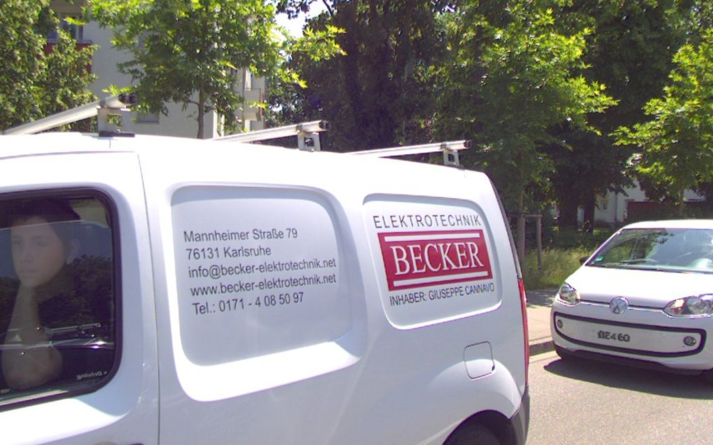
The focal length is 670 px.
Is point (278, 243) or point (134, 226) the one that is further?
point (278, 243)

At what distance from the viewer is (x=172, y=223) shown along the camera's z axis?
6.36 ft

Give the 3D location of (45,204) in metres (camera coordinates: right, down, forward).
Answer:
(-0.95, -0.05, 1.92)

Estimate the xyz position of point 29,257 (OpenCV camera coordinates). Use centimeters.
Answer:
(-99, 10, 190)

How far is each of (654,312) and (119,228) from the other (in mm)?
5775

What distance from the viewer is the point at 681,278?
263 inches

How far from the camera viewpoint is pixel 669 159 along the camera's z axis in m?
19.2

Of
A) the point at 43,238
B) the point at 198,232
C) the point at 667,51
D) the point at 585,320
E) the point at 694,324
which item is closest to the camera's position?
the point at 43,238

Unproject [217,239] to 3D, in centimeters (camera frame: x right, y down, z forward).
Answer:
(-45, 5, 209)

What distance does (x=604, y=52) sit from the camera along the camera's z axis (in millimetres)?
25845

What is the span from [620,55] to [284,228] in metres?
25.4

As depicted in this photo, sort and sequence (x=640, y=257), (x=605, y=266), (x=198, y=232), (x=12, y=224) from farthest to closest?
(x=640, y=257) > (x=605, y=266) > (x=198, y=232) > (x=12, y=224)

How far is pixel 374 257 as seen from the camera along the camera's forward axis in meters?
2.61

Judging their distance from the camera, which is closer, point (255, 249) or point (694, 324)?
point (255, 249)

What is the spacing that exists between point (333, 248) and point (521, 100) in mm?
12196

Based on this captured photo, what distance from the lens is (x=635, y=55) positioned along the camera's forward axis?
2942 cm

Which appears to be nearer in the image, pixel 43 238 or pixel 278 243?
pixel 43 238

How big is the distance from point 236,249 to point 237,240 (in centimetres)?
3

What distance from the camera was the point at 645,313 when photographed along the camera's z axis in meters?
6.50

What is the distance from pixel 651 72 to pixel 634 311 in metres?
20.9

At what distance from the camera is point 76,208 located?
6.60ft

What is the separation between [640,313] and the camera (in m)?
6.52

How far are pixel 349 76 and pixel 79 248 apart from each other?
1480 cm
